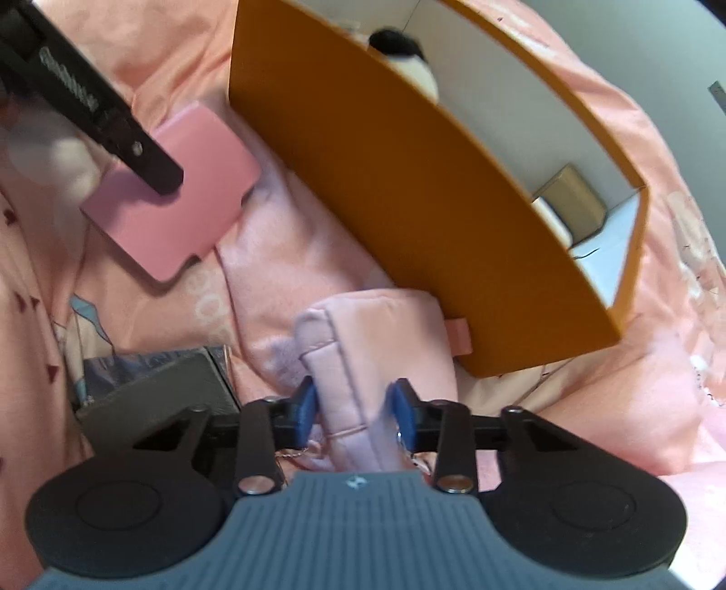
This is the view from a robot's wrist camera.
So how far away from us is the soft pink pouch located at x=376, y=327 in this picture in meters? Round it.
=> 0.13 metres
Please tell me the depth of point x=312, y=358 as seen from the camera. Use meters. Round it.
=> 0.12 metres
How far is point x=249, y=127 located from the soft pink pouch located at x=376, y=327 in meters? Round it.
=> 0.19 metres
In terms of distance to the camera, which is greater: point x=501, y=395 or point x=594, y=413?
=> point x=501, y=395
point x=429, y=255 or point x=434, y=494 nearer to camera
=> point x=434, y=494
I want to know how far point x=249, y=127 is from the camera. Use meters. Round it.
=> 0.22 metres
